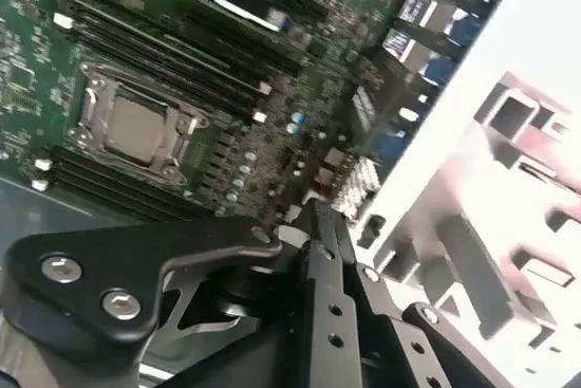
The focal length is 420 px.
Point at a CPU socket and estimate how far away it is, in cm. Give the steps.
Pixel: (137, 127)
Opposite edges: (83, 104), (190, 143)
Apparent size = sqrt((190 - 83)^2 + (143 - 104)^2) = 114 px
Physical size: about 8.7 cm
Distance from the camera = focal length * physical size / apparent size = 420 * 8.7 / 114 = 32.1 cm
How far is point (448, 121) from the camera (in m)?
0.178
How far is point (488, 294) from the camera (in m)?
0.299
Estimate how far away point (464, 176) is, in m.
0.363
